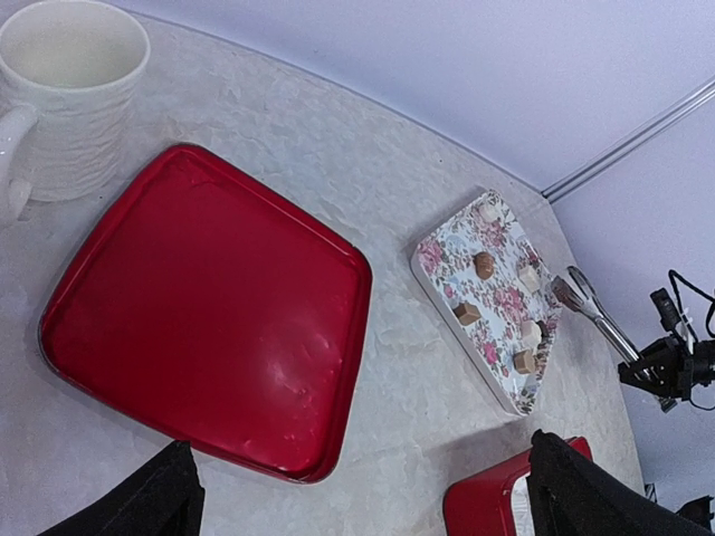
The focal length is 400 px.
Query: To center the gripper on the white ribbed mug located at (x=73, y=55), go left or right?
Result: Pretty sure it's left.
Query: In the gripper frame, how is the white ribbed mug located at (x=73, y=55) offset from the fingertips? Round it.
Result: Shift 18 cm to the left, 13 cm up and 16 cm forward.
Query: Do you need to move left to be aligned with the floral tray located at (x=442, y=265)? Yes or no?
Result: No.
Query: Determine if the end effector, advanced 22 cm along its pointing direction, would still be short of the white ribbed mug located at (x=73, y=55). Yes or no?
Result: No.
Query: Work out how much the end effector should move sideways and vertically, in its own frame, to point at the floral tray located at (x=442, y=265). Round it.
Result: To line the gripper up with the floral tray located at (x=442, y=265) in its own frame, it should move 9 cm to the right and 9 cm down.
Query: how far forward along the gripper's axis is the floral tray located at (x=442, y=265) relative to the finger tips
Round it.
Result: 30 cm from the fingertips.
